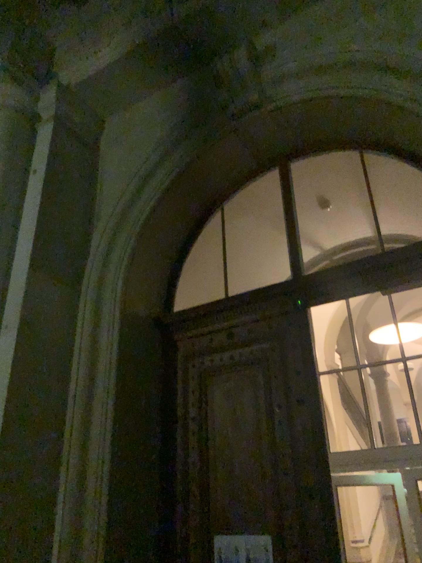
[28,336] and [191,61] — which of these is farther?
[191,61]

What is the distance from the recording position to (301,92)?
3.44m

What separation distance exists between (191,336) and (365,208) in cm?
229

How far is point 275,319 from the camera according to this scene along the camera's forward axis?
349cm

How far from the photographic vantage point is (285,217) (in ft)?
12.4

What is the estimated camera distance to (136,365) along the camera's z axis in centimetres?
366

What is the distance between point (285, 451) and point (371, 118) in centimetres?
233

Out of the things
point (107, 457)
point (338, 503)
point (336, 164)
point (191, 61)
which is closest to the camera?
point (338, 503)

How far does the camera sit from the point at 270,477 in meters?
3.10

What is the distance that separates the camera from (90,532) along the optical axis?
2.92 meters

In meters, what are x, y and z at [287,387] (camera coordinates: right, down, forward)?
(0.54, 0.77, 3.25)

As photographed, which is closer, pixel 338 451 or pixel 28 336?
pixel 338 451

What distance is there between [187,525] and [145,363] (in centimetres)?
120

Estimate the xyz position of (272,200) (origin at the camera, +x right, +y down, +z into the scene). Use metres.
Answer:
(0.62, -0.75, 4.71)

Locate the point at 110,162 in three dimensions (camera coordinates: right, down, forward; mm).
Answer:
(-915, -1031, 4305)

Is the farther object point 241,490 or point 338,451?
point 241,490

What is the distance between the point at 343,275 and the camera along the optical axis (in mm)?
3252

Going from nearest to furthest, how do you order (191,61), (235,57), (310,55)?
(310,55), (235,57), (191,61)

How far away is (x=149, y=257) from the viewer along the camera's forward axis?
3992 millimetres

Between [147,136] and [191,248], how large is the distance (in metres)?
1.14

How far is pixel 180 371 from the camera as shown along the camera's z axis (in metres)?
3.79

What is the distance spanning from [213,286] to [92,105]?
207 cm

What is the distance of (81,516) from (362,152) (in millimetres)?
3300
